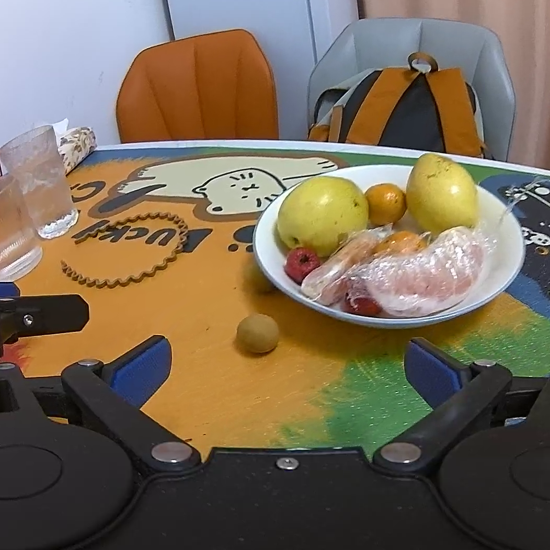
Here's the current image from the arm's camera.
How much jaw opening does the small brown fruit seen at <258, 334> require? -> My estimate is 29 millimeters.
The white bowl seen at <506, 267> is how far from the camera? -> Roughly 233 millimeters.
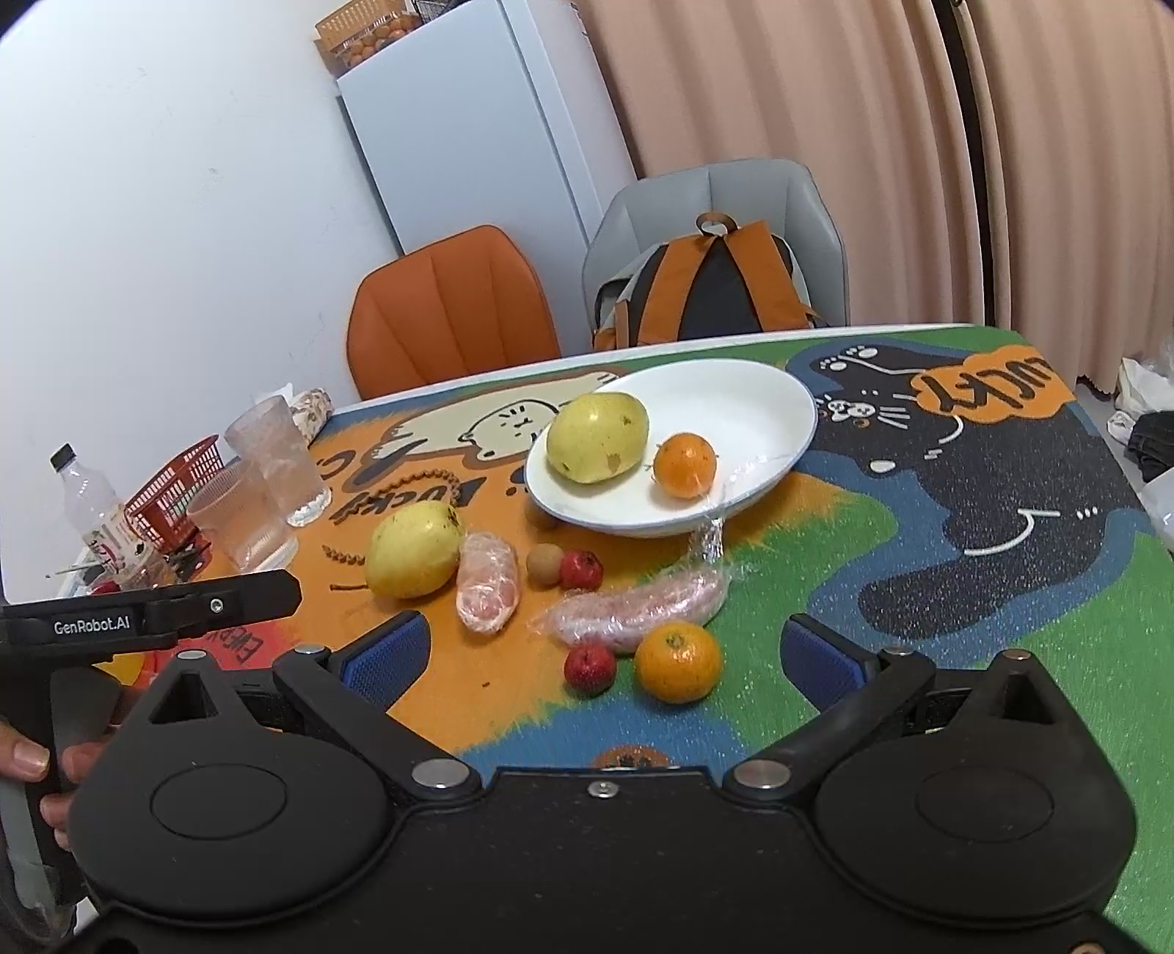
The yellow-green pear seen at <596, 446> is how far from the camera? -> Roughly 371 millimeters.
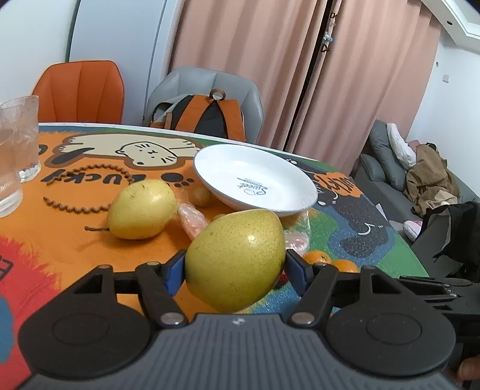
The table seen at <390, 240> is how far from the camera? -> Roughly 363 millimeters.
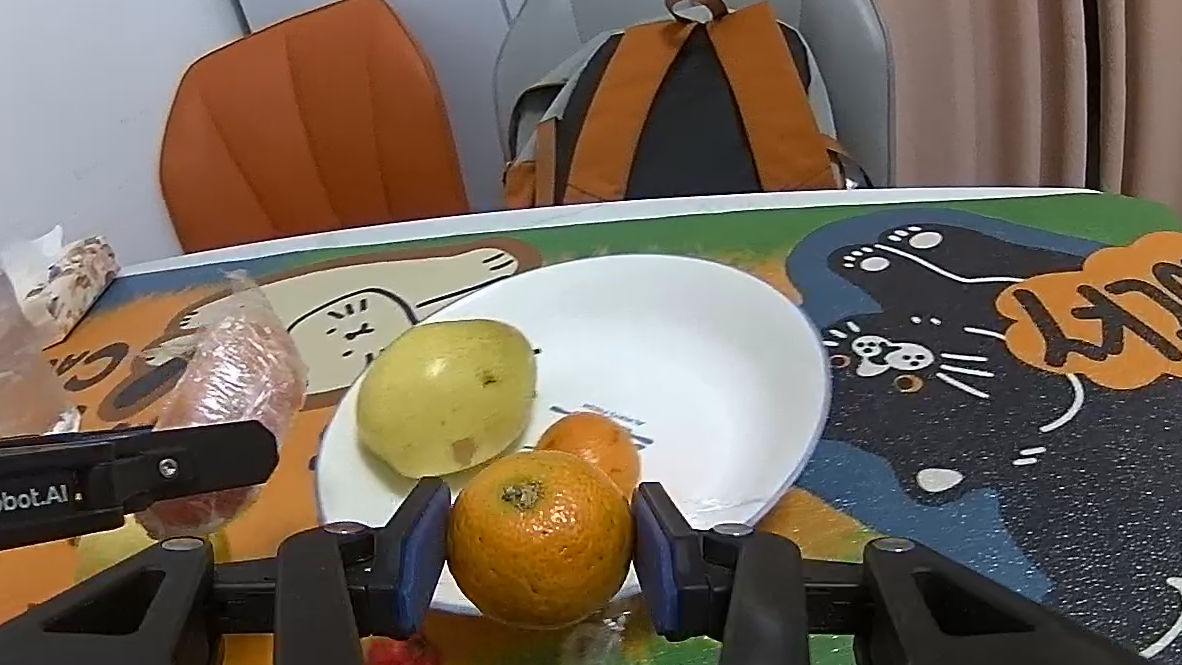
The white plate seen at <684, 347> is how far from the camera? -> Roughly 333 millimeters.
